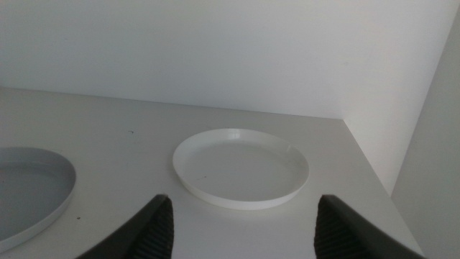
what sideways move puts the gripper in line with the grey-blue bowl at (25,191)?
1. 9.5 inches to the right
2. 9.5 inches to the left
2
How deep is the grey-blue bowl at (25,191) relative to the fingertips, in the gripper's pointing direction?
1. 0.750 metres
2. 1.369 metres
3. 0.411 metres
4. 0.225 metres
4
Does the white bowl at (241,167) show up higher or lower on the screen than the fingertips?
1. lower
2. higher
2
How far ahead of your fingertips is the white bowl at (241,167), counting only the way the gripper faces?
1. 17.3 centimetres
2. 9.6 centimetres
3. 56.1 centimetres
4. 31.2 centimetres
4
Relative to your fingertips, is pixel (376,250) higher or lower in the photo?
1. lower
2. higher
1
